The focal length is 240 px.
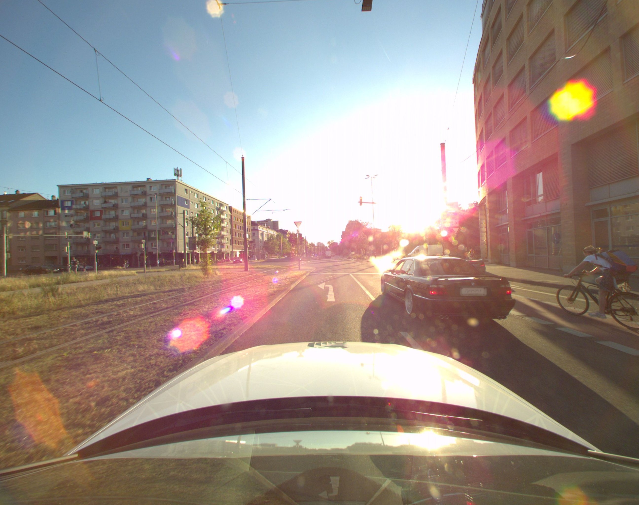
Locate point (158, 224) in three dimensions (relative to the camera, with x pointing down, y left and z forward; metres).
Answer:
(-6.38, 40.71, 58.80)

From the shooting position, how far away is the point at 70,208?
60.0 meters

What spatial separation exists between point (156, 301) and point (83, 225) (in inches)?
2990

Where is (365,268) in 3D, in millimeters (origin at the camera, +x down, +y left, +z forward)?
(1684, -3972, 23022)

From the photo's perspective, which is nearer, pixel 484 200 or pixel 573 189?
pixel 573 189

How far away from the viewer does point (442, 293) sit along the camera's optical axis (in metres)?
4.59

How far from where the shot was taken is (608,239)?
11759 millimetres

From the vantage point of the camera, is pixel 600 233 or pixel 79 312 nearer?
pixel 79 312

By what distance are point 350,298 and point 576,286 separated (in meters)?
5.58

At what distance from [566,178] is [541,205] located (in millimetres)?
3419

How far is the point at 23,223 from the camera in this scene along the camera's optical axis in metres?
60.8

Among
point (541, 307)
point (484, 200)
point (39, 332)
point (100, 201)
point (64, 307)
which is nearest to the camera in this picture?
point (39, 332)

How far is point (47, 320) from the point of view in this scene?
626cm

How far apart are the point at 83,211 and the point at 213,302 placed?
78284 mm

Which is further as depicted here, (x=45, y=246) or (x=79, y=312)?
(x=45, y=246)

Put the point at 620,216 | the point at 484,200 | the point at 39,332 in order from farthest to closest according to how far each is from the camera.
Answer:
the point at 484,200 > the point at 620,216 > the point at 39,332

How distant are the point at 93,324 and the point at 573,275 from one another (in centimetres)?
1133

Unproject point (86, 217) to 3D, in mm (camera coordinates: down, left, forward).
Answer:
(-8214, 58909, 59281)

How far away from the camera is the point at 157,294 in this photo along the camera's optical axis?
10.1m

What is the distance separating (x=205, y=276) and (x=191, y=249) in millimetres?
48367

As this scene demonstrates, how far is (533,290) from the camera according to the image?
9.25 meters

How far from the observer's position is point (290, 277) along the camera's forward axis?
1473 centimetres

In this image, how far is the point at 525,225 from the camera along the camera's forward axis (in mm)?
17913
